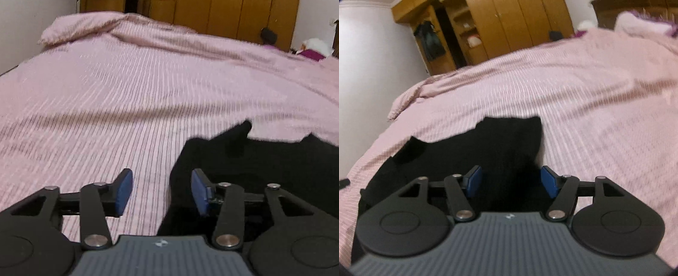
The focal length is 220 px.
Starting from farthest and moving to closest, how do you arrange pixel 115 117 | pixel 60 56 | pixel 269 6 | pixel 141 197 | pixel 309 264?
pixel 269 6 > pixel 60 56 > pixel 115 117 > pixel 141 197 > pixel 309 264

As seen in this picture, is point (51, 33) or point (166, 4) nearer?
point (51, 33)

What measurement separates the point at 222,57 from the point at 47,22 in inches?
89.96

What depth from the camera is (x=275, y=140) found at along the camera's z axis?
0.41m

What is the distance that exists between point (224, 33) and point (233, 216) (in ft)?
9.56

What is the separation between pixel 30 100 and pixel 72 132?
0.15m

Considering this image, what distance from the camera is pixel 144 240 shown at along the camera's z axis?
6.3 cm

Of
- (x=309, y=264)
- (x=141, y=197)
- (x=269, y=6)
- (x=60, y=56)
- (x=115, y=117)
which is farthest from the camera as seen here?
(x=269, y=6)

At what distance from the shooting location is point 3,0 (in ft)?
4.08

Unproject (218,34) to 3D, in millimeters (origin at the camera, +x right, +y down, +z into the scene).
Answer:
(627, -1299, 2579)

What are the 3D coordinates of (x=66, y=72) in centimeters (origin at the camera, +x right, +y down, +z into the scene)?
(-28.4, -17.7, 55.4)

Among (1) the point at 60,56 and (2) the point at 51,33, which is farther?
(2) the point at 51,33

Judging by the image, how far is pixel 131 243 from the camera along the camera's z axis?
0.06m

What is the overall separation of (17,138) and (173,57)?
0.63 m

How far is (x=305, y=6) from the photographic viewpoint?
2.16m

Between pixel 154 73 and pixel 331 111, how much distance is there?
0.59 meters

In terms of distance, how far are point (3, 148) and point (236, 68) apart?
80.4 centimetres

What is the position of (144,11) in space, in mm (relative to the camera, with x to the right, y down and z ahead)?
(-346, -1781, 2792)

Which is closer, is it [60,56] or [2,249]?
[2,249]

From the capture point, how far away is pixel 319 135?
1.486ft

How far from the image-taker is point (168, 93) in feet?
1.66

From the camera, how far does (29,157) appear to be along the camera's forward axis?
281mm

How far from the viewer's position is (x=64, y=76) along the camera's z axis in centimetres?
53.5
